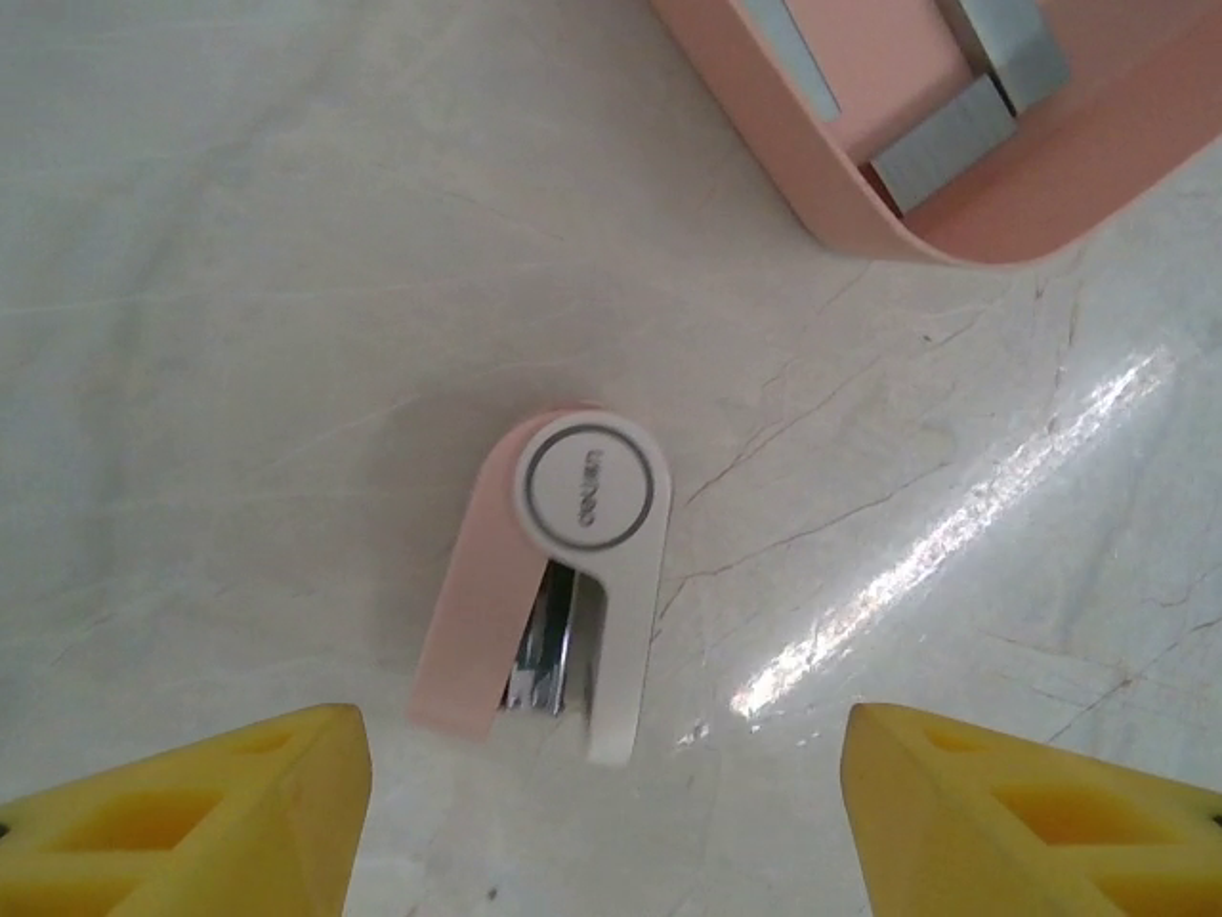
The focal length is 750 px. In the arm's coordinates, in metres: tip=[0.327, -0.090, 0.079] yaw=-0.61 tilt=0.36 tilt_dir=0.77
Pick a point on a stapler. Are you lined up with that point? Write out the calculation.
Stapler: pixel (569, 497)
Spot straight below the gripper: (590, 650)
Gap right in the image ≈ -0.003 m
Gap up in the image ≈ 0.026 m
Image right, in the arm's axes = (cos(yaw), sin(yaw)) = (cos(-0.61), sin(-0.61)) = (0.820, -0.573)
Image up, in the arm's axes = (-sin(yaw), cos(yaw)) = (0.573, 0.820)
Move = gap right * image right + gap up * image up = -0.003 * (0.820, -0.573) + 0.026 * (0.573, 0.820) = (0.012, 0.023) m
Target = tip + move = (0.327, -0.090) + (0.012, 0.023) = (0.339, -0.067) m
Distance to move = sqrt(0.012^2 + 0.023^2) = 0.026 m
Lined up (within 0.02 m)? 0.026 >= 0.02, so no
